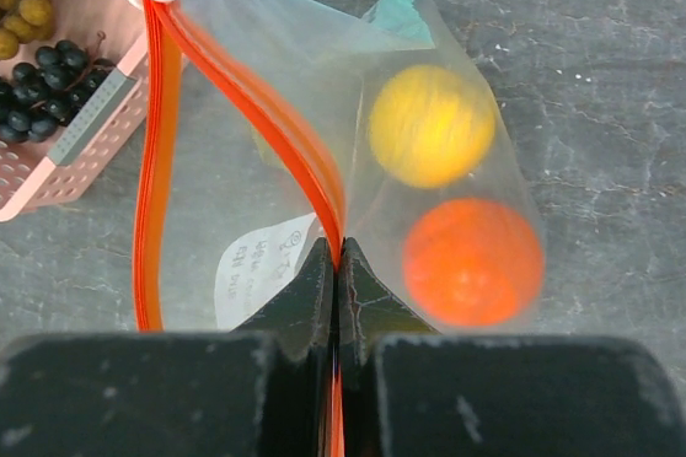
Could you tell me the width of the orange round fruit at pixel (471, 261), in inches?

Approx. 4.0 in

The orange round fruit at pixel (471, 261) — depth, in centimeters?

Approx. 35.5 cm

